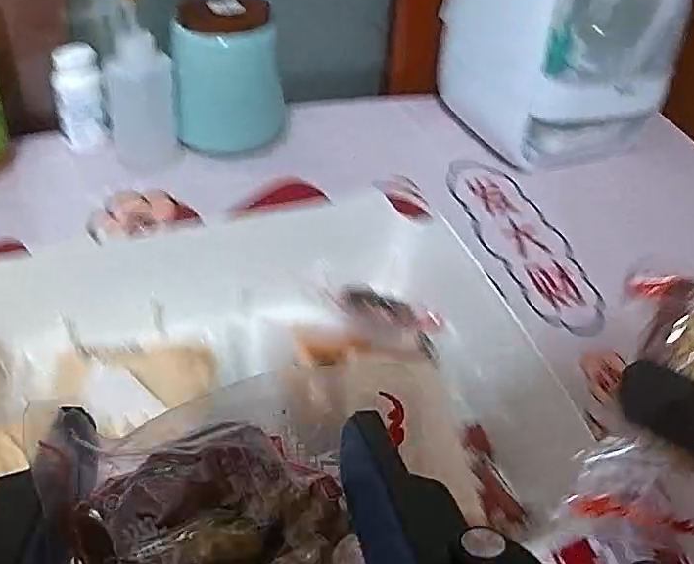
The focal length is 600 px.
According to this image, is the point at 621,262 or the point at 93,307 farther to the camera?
the point at 621,262

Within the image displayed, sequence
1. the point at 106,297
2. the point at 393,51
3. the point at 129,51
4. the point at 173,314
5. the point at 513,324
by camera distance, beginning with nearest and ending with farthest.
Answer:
the point at 513,324 → the point at 106,297 → the point at 173,314 → the point at 129,51 → the point at 393,51

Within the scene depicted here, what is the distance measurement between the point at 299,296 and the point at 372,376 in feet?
0.368

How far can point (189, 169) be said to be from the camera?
0.532m

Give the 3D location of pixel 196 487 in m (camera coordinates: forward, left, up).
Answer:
(0.104, 0.026, -0.038)

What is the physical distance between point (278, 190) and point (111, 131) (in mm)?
176

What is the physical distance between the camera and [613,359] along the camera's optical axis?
43.2cm

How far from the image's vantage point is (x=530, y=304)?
46.4cm

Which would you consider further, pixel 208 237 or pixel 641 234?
pixel 641 234

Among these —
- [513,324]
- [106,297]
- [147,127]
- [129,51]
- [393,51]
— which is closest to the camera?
[513,324]

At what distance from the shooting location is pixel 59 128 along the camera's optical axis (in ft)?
1.930

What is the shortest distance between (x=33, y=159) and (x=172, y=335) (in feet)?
0.910

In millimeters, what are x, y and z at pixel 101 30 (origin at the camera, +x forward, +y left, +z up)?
(535, 238, 257)

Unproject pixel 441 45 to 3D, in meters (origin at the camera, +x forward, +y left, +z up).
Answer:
(0.609, -0.111, 0.249)

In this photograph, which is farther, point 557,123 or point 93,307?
point 557,123

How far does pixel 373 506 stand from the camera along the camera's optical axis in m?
0.097

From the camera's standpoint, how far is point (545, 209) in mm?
556

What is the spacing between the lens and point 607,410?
1.307 feet

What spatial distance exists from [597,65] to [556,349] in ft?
0.965

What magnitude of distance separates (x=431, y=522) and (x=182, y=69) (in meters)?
0.489

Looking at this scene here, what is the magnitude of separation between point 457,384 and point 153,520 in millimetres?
302

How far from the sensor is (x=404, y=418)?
311 millimetres

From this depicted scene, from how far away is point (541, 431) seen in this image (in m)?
0.311
